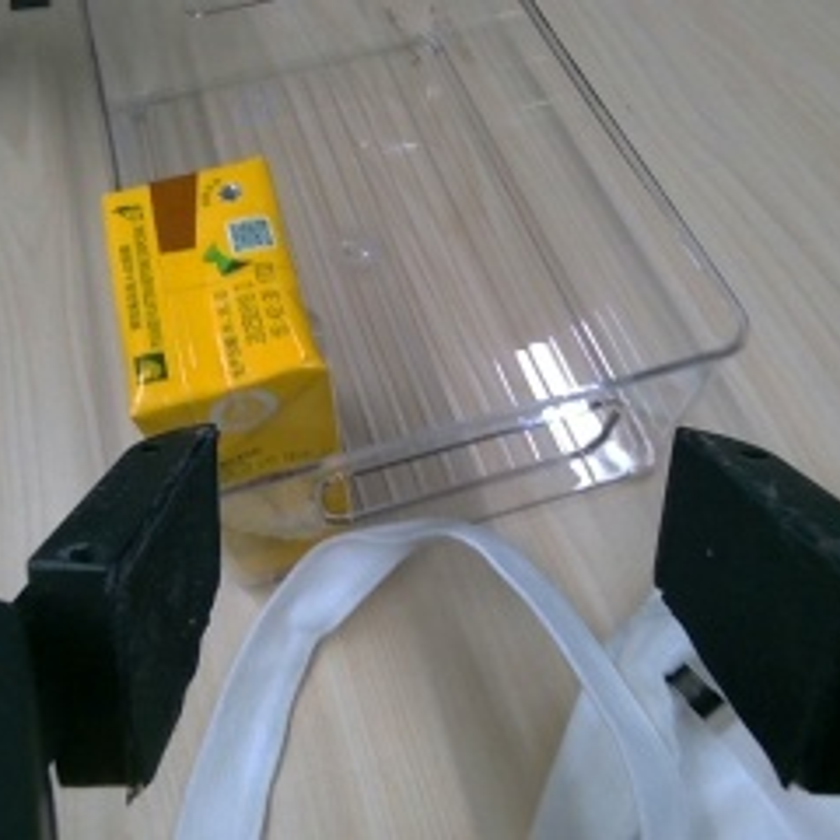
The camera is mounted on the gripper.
Q: how long is the thing, the yellow drink carton at (222, 344)
a. 36mm
b. 148mm
c. 18mm
d. 73mm
A: d. 73mm
Q: What width must the gripper clear to close on the yellow drink carton at (222, 344)?
a. 23mm
b. 37mm
A: b. 37mm
